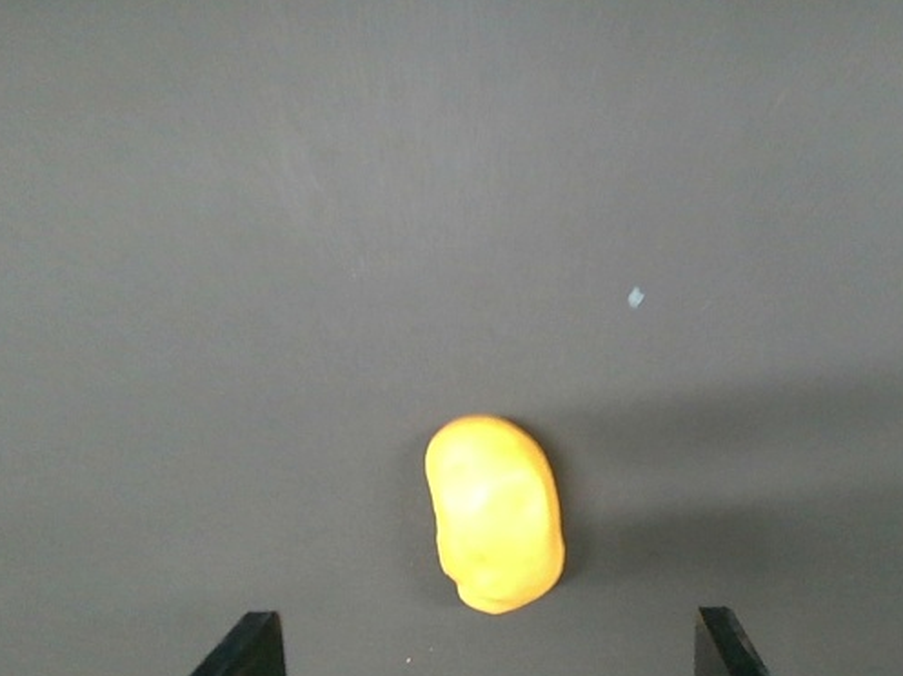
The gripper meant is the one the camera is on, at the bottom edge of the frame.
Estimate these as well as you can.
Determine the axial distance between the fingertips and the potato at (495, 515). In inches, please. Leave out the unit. 5.6
